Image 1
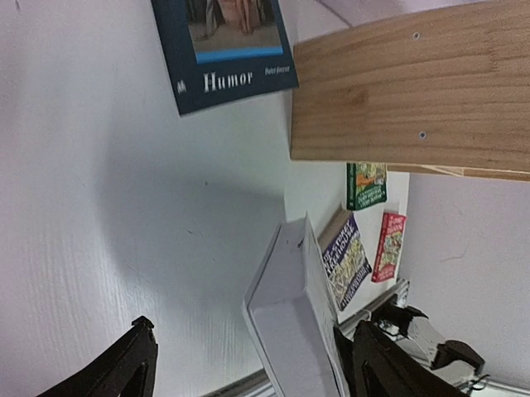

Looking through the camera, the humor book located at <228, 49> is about 29.7 cm away.
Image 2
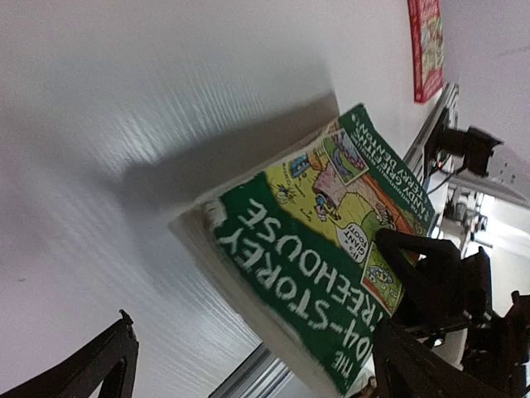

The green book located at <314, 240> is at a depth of 15.6 cm.
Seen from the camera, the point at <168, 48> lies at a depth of 13.0 cm.
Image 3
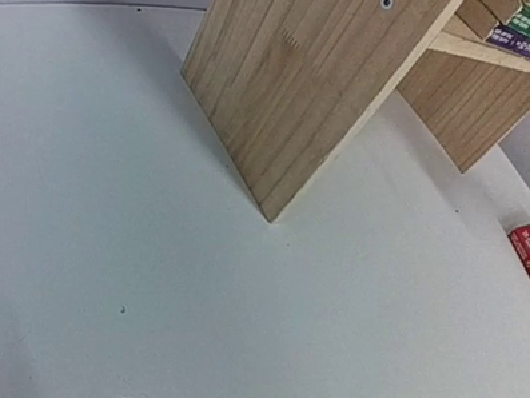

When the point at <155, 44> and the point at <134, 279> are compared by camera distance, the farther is the point at <155, 44>.
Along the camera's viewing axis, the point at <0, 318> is 24.3 cm out.
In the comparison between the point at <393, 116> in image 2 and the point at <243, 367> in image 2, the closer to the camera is the point at <243, 367> in image 2.
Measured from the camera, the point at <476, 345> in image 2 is 17.6 cm away.
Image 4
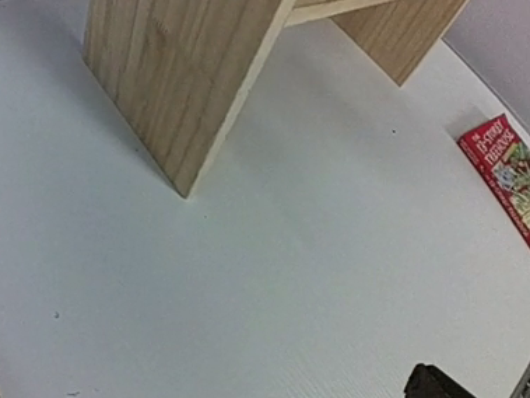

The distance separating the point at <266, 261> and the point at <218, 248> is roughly 4.5 cm.
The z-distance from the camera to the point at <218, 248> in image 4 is 41.8 cm.
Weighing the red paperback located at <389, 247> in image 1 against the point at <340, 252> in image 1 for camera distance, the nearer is the point at <340, 252> in image 1.
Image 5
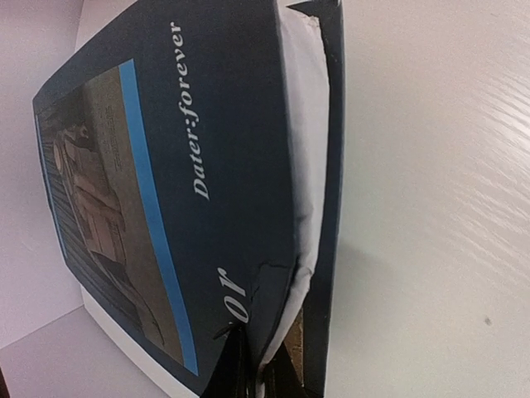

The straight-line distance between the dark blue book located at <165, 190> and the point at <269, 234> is 3.7 cm.
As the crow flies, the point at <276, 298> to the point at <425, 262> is 7.8 cm.
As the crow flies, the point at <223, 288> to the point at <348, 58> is 9.9 cm.
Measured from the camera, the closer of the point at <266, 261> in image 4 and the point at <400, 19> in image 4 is the point at <266, 261> in image 4.
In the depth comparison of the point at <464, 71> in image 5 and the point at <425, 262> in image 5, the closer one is the point at <464, 71> in image 5.
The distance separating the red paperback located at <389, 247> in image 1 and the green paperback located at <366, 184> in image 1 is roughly 27.4 cm.
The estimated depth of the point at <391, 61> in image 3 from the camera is 27.8 cm.
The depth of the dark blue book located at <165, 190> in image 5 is 8.4 cm.
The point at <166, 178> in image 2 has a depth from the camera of 15.4 cm.
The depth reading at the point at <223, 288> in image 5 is 8.2 cm.
